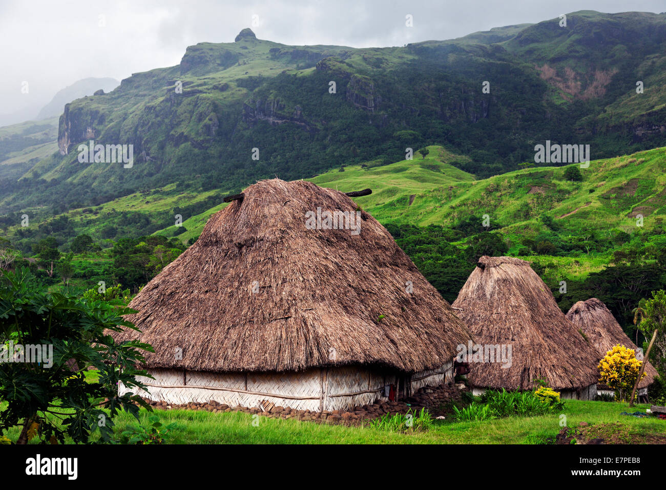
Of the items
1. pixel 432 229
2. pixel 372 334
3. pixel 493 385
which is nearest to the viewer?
pixel 372 334

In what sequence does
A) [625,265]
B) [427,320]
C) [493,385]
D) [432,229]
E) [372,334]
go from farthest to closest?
1. [432,229]
2. [625,265]
3. [493,385]
4. [427,320]
5. [372,334]

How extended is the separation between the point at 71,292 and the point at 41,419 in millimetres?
1626

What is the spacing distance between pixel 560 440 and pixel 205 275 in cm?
872

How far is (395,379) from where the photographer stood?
1325cm

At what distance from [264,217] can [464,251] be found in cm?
5237

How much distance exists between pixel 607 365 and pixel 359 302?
505 inches

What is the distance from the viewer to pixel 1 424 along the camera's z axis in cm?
633

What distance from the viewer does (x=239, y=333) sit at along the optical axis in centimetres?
1170

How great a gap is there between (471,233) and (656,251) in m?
22.1

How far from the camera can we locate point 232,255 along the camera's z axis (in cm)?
1380

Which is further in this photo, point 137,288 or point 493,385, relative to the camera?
point 137,288

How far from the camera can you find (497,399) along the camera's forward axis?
44.9 feet

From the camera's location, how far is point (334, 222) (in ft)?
50.6

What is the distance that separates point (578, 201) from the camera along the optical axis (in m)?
74.8

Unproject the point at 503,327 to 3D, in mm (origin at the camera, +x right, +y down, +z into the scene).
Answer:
(6302, 3042, 20094)

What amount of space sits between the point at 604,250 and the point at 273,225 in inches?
2352

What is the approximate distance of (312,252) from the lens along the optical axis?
1312 cm

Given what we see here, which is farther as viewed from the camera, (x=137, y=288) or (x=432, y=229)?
(x=432, y=229)

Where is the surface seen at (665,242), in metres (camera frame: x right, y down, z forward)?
(36.81, -0.26, 60.19)

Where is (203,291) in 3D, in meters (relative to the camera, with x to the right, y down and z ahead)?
(-3.15, 1.12, 13.16)

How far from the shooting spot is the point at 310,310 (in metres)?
11.5

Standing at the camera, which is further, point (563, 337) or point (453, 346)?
point (563, 337)
